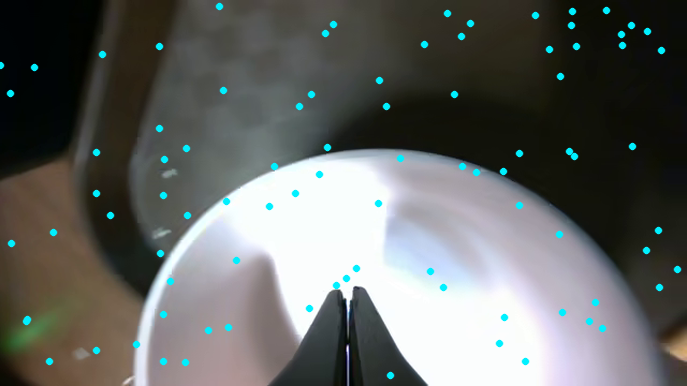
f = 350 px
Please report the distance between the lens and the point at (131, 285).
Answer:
approximately 148 mm
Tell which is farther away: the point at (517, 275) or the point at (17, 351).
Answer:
the point at (17, 351)
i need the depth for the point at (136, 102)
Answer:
approximately 134 mm
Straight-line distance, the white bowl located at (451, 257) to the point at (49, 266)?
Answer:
approximately 187 mm
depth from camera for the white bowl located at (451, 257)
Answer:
approximately 122 mm
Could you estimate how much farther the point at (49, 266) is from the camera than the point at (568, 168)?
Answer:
approximately 59 mm
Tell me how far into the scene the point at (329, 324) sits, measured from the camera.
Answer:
approximately 72 mm
